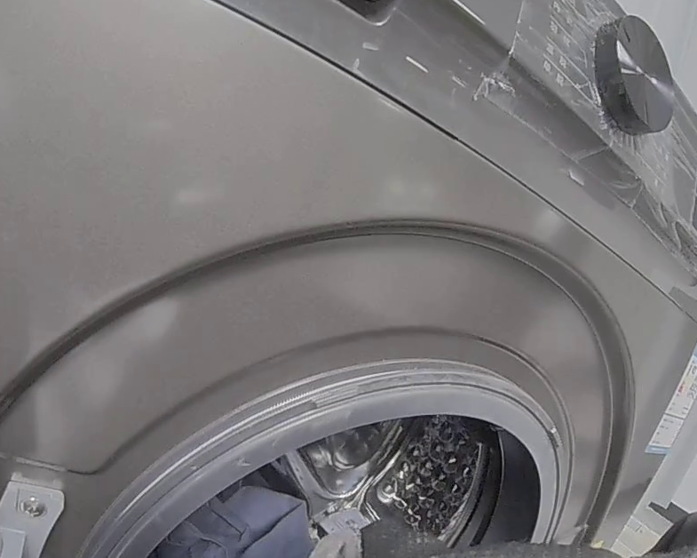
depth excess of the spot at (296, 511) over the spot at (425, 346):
27.6 cm.
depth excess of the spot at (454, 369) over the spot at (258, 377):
3.8 cm.
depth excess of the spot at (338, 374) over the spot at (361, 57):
4.4 cm.
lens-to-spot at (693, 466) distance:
189.1 cm.
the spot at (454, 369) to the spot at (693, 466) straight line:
255.0 cm.
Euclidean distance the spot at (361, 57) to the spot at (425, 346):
12.8 cm.
